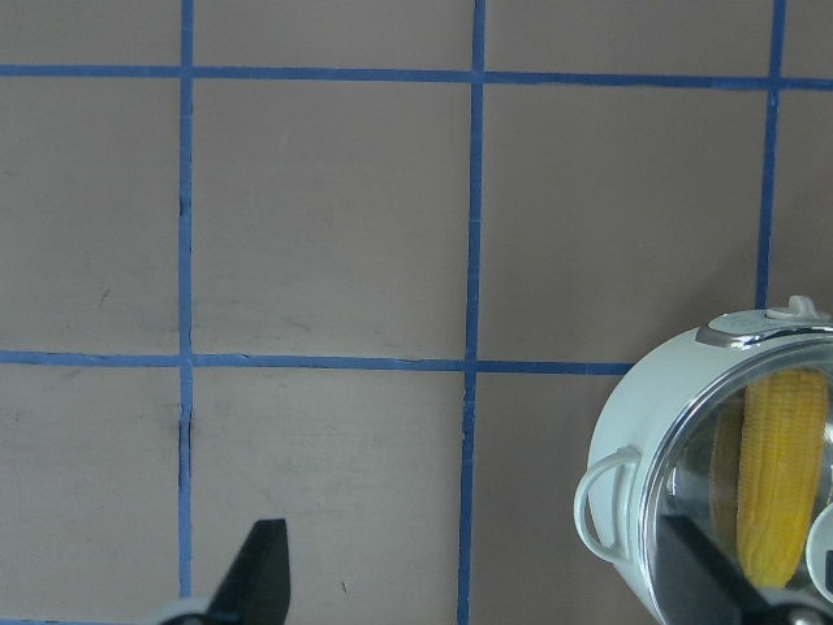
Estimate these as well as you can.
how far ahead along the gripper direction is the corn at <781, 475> Close to 0.25m.
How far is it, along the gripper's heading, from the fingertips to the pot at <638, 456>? I'd say 0.22m.
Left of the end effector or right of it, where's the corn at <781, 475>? Right for the corn at <781, 475>.
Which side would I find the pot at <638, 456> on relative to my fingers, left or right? My answer: right.
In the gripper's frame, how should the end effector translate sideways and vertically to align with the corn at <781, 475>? It's 0.24m right and 0.08m down in the gripper's frame.
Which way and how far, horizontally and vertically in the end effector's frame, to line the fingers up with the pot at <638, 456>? The alignment correction needed for the pot at <638, 456> in the gripper's own frame is 0.13m right and 0.06m down.
